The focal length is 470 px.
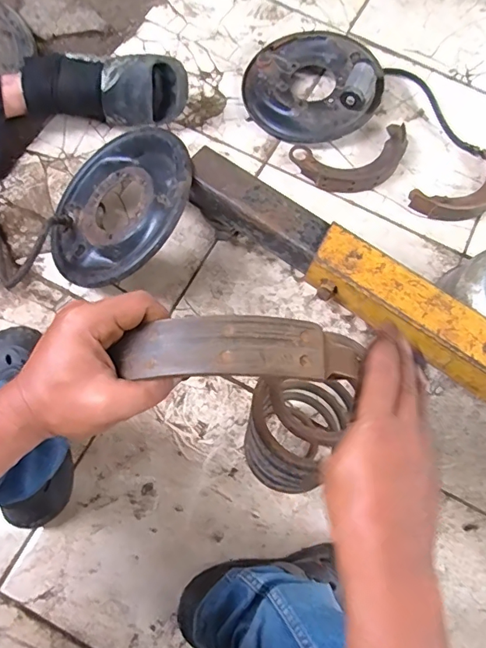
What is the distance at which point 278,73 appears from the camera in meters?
0.93

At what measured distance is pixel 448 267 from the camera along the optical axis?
841 mm

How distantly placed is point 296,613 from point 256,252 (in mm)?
555

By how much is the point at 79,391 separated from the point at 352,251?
1.543 feet

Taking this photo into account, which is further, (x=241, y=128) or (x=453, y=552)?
(x=241, y=128)

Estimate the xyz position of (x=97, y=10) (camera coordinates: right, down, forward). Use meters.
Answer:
(-0.305, -0.654, 0.982)

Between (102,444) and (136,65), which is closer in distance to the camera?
(102,444)

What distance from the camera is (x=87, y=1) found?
98.7 centimetres

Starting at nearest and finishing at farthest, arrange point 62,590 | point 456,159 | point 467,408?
point 62,590
point 467,408
point 456,159

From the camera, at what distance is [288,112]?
895mm

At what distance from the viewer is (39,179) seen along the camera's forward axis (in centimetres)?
86.3

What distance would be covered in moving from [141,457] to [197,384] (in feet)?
0.45

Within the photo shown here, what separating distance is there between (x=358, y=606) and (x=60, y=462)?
0.46m

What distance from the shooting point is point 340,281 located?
0.65m

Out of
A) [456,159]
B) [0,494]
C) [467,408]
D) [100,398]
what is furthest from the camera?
[456,159]

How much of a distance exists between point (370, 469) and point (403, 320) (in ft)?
1.22

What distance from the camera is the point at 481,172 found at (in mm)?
906

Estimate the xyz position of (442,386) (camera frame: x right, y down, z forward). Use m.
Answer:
(0.324, 0.101, 0.765)

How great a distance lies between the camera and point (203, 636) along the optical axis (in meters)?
0.54

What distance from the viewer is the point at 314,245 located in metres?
0.66

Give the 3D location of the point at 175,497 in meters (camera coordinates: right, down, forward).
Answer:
(-0.098, 0.253, 0.683)

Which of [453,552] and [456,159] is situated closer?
[453,552]

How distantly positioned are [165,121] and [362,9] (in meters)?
0.53
